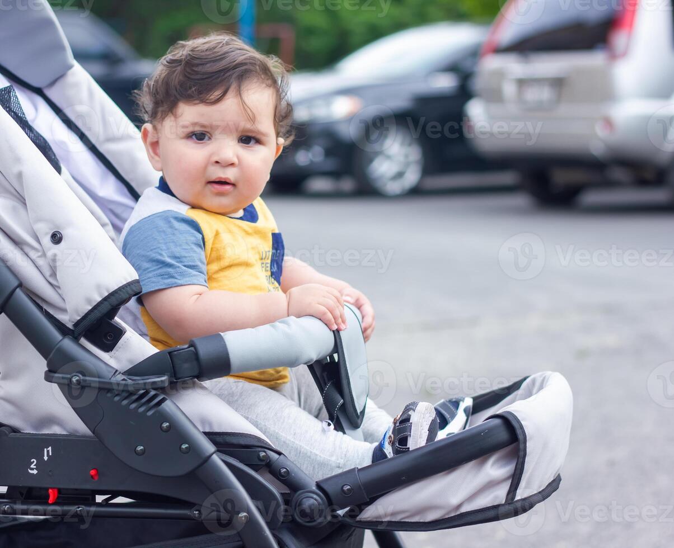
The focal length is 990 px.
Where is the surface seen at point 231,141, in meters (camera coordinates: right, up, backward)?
(-0.21, 0.27, -2.00)

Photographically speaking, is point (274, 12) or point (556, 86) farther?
point (274, 12)

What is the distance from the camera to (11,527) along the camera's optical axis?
6.12 feet

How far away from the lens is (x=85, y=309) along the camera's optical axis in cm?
167

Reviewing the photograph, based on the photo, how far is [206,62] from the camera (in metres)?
2.00

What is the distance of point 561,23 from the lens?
8070mm

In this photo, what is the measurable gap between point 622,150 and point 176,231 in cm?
645

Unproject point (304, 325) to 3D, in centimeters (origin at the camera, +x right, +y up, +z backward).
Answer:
(-6, -9, -180)

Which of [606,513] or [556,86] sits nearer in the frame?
[606,513]

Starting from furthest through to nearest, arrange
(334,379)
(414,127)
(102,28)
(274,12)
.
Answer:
(274,12), (102,28), (414,127), (334,379)

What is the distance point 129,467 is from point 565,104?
6.89m

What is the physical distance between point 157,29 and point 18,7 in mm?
26791

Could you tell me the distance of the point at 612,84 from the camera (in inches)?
304

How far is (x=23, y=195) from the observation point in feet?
5.75

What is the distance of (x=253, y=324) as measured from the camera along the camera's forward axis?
75.0 inches

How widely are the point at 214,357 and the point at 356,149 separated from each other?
25.9ft

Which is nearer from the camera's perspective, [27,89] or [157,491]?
[157,491]

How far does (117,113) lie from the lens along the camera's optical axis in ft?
8.04

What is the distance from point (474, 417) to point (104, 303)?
861 mm

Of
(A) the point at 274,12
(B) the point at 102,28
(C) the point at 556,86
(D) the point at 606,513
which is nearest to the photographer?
(D) the point at 606,513

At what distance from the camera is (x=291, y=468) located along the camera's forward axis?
1.77 metres

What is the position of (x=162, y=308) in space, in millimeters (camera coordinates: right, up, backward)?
(-330, -65, -1864)

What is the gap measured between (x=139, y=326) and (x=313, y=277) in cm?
48
